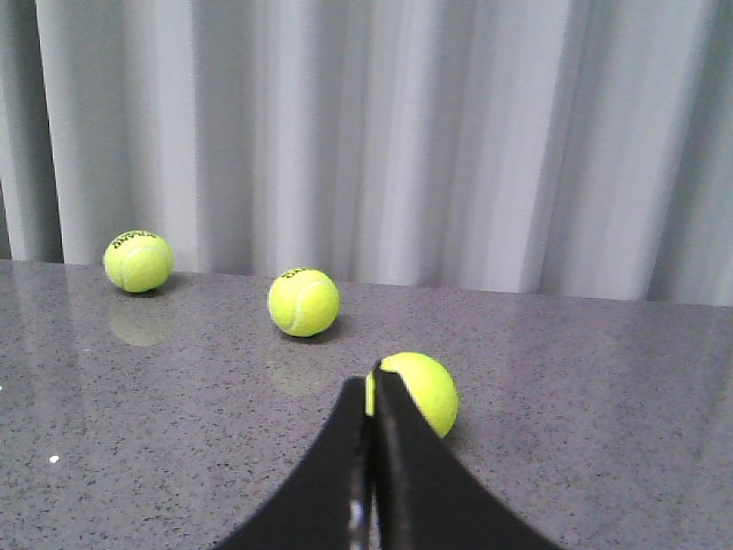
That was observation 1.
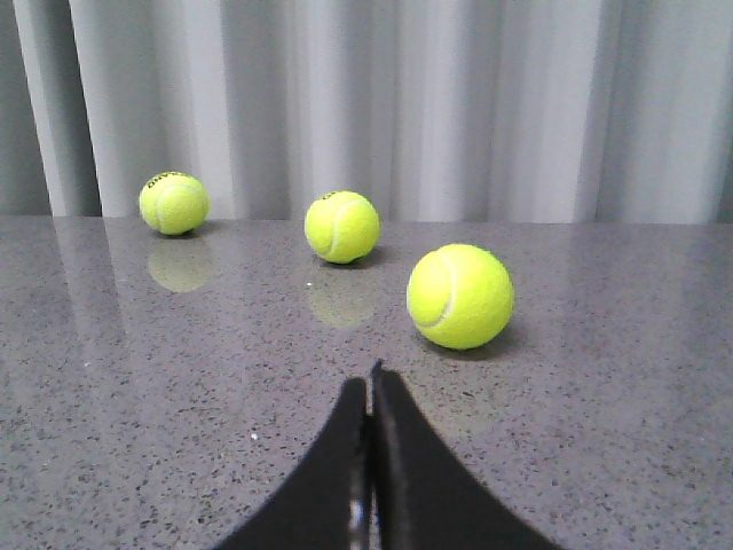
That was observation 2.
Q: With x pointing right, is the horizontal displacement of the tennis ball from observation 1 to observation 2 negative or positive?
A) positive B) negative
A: A
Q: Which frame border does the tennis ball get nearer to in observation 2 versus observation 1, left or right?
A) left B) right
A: B
